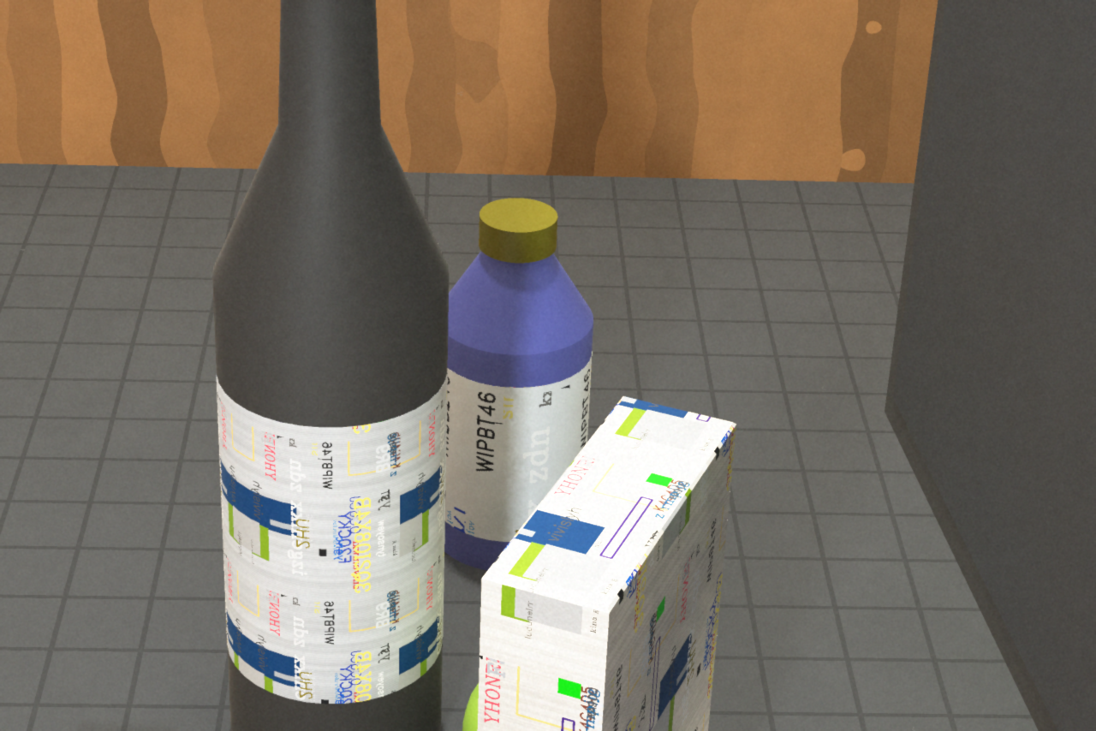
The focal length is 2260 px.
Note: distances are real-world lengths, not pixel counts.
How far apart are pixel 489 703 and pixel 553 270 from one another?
302mm

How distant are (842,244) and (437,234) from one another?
8.30 inches

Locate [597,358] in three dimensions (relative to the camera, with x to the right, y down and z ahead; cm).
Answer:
(2.3, -0.3, 106.5)

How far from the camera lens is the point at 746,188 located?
123.4cm

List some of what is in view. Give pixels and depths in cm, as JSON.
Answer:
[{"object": "bottle", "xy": [512, 380], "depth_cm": 86.6}]

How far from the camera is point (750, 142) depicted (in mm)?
1233

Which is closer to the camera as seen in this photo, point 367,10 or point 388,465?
point 367,10

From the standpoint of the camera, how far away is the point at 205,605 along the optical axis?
88.3cm

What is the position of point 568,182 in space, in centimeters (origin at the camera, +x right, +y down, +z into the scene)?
(1.1, -10.0, 123.2)

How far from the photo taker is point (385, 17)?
1191mm

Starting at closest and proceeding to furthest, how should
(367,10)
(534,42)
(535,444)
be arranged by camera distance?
1. (367,10)
2. (535,444)
3. (534,42)

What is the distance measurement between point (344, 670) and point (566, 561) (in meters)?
0.201

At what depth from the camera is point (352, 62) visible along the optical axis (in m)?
0.681

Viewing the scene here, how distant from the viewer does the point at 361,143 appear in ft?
2.279

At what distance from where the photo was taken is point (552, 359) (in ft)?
2.840

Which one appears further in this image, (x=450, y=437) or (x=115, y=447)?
(x=115, y=447)

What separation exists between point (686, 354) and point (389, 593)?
347mm

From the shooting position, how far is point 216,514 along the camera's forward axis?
0.938 m
